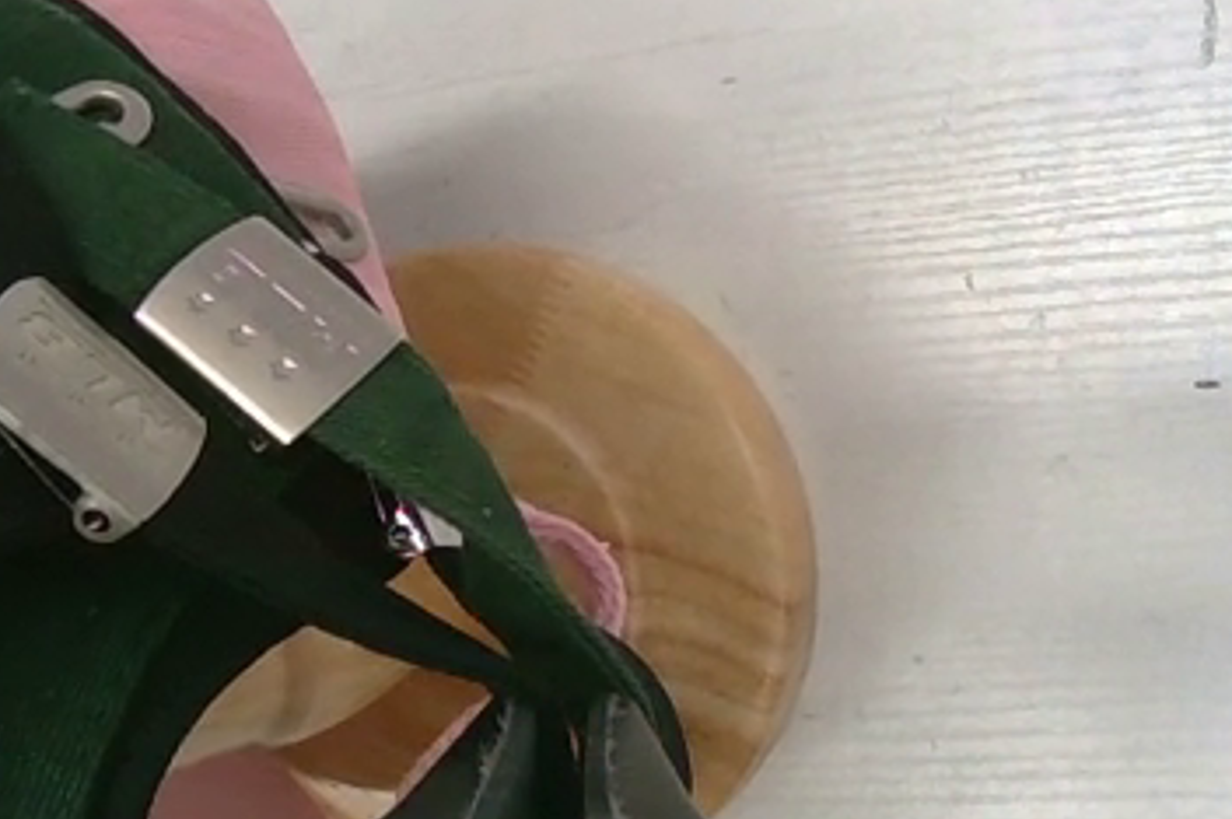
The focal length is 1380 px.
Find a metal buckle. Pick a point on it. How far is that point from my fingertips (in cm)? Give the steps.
Where the fingertips would meet: at (561, 730), depth ≈ 14.9 cm
Metal buckle: at (110, 435), depth ≈ 14.0 cm
Forward = object depth − fingertip depth = 14.0 − 14.9 = -0.9 cm
Right of the fingertips ≈ -4.6 cm
Down from the fingertips ≈ -3.1 cm
Straight-line distance = √(forward² + right² + down²) = √((-0.9)² + (-4.6)² + (-3.1)²) = 5.6 cm
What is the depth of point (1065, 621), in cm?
29.0
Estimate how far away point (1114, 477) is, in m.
0.28
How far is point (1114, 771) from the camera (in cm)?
29.1
